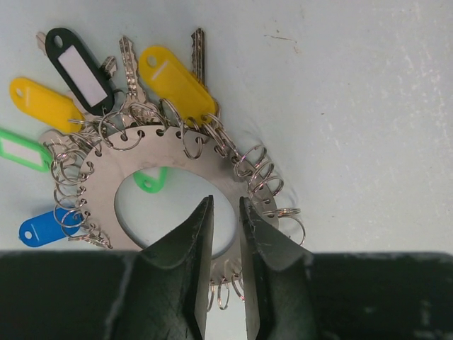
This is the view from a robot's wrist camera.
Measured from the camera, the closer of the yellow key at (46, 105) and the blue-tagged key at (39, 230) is the yellow key.
